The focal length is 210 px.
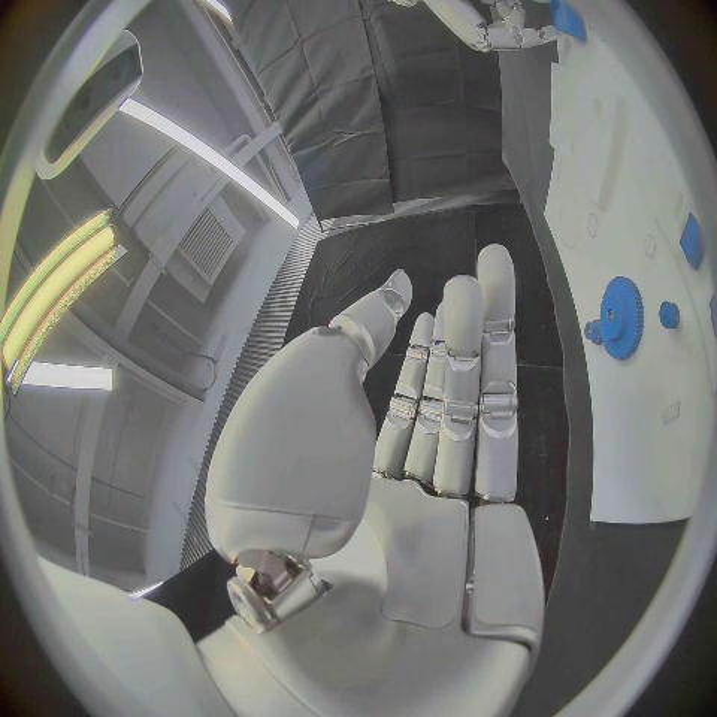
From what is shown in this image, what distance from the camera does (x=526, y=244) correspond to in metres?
0.75

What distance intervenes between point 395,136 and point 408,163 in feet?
0.50

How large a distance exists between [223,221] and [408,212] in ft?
5.61

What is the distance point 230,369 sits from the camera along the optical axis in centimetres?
129.4

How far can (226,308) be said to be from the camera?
1.55m

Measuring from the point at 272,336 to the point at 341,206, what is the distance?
0.86m

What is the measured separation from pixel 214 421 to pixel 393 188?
1.71m

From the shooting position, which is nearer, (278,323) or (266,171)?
(278,323)

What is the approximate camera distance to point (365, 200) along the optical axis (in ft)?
3.89

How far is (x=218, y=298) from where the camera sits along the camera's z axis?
155.8cm

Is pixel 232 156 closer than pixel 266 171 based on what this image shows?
Yes

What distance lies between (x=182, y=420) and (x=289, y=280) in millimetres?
1249

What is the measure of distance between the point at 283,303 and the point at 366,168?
35.31 inches

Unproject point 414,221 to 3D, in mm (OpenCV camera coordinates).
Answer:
(317, -675, 1111)

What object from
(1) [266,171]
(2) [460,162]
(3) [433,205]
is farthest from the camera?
(1) [266,171]

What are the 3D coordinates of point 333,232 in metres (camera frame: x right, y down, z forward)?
(-0.223, -0.791, 1.448)

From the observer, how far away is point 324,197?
1.24 metres

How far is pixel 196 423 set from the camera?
3.862 ft

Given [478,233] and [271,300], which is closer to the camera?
[478,233]

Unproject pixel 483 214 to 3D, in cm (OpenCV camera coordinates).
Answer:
(68.3, -66.0, 92.1)

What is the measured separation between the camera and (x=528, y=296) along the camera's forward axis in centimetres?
68.2

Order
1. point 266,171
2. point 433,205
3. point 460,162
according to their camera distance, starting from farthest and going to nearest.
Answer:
point 266,171, point 433,205, point 460,162

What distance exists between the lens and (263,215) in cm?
194.4
